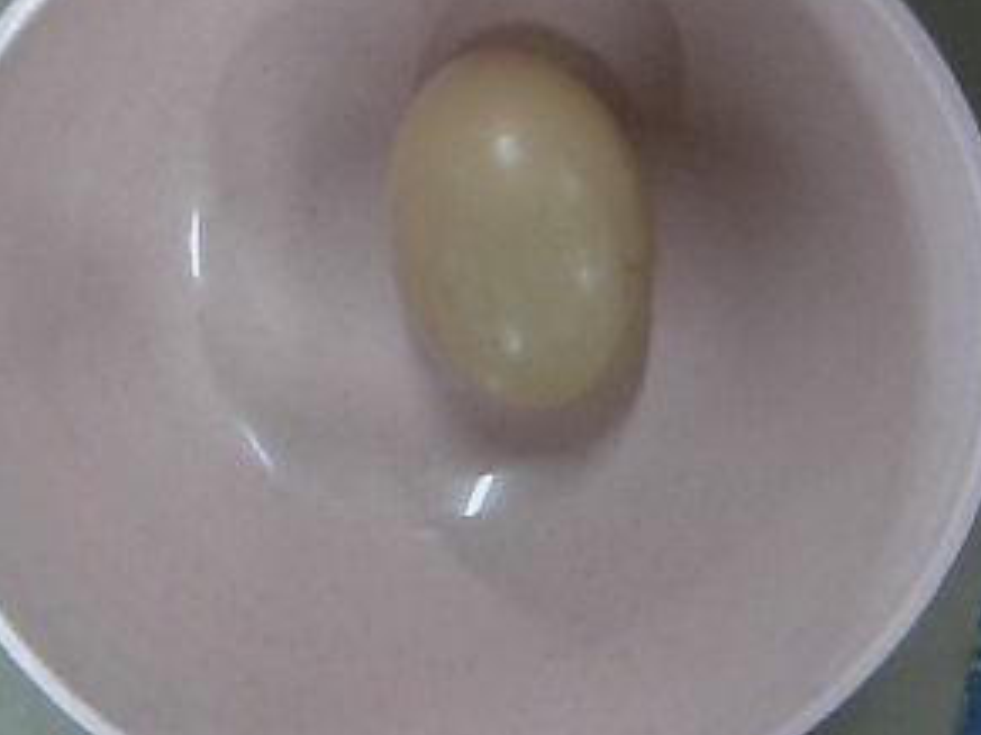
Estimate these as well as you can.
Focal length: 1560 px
**Find the distance between the egg near x=517, y=200 and the camera.
A) 0.227 m
B) 0.475 m**
A) 0.227 m

**Find the distance between the pink bowl near x=382, y=618 and the camera.
A) 0.076 m
B) 0.138 m
C) 0.251 m
D) 0.042 m**
C) 0.251 m

**Would the egg near x=517, y=200 go between two walls 0.016 m apart?
A) No
B) Yes**
A) No

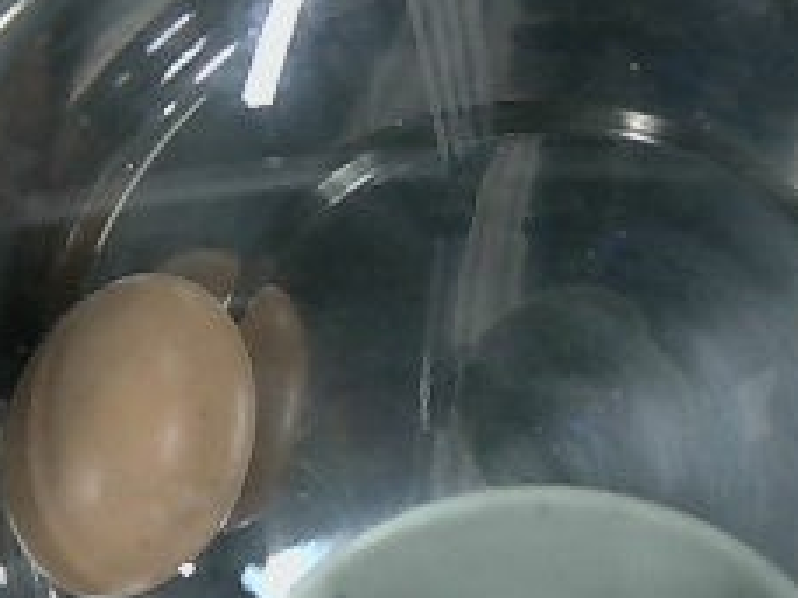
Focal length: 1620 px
**Find the distance between the lid near x=740, y=103 and the camera.
A) 0.136 m
B) 0.273 m**
B) 0.273 m

**Find the distance between the egg near x=127, y=442 and the camera.
A) 0.861 m
B) 0.150 m
C) 0.268 m
D) 0.481 m**
C) 0.268 m

